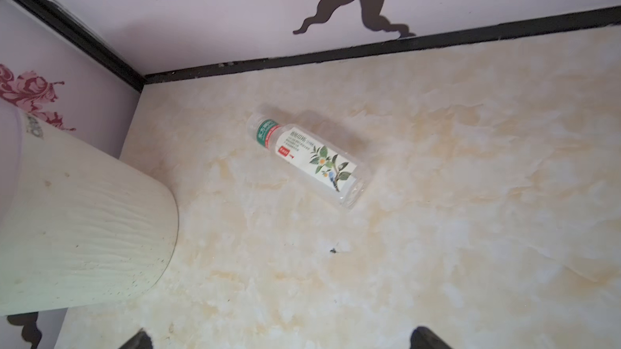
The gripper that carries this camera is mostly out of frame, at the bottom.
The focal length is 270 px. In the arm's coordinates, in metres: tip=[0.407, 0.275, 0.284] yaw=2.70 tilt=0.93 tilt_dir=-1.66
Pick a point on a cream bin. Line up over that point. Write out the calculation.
Cream bin: pixel (77, 234)
Going straight down, the gripper lands at: (371, 316)
Gap right in the picture ≈ -0.314 m
Gap up in the picture ≈ 0.091 m
Picture right, in the arm's axes = (cos(yaw), sin(yaw)) = (cos(2.70), sin(2.70)) = (-0.904, 0.427)
Picture up, in the arm's axes = (-sin(yaw), cos(yaw)) = (-0.427, -0.904)
Move = gap right × picture right + gap up × picture up = -0.314 × (-0.904, 0.427) + 0.091 × (-0.427, -0.904) = (0.245, -0.216) m
Goal = tip + move = (0.407, 0.275) + (0.245, -0.216) = (0.652, 0.059) m
Distance to move = √(0.245² + (-0.216)²) = 0.327 m
Lined up to begin with (within 0.02 m)? 0.327 ≥ 0.02, so no
